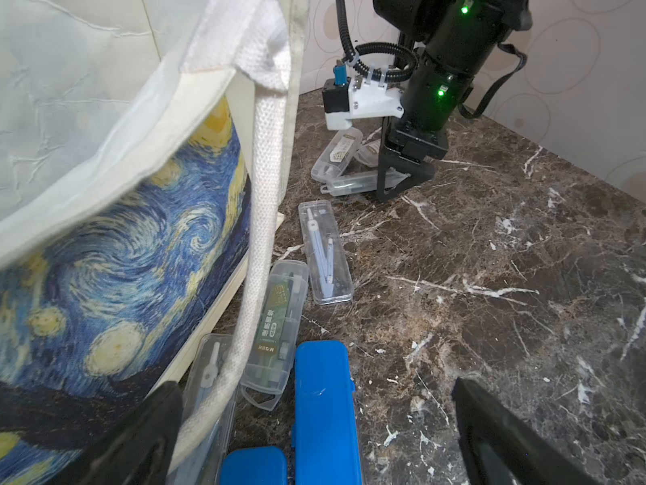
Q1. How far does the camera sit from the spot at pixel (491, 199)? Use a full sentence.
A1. In this image, the depth of the spot at pixel (491, 199) is roughly 0.404 m.

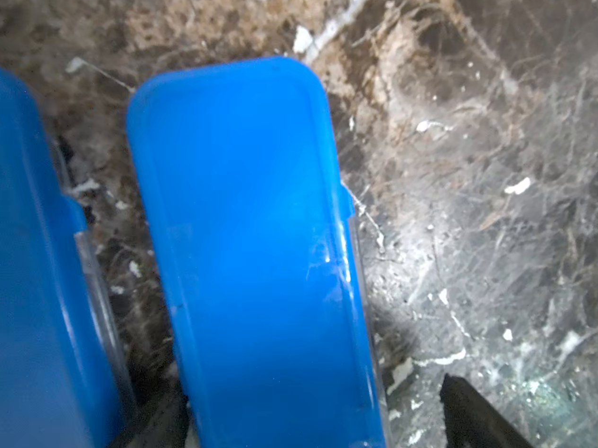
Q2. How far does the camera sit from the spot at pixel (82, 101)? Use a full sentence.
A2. In this image, the depth of the spot at pixel (82, 101) is roughly 0.091 m.

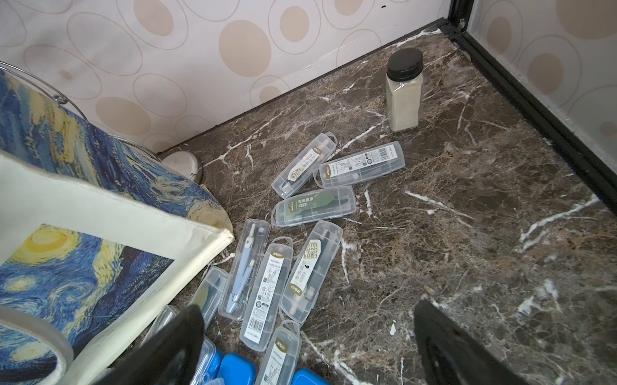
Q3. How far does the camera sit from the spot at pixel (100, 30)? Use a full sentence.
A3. In this image, the depth of the spot at pixel (100, 30) is roughly 0.379 m.

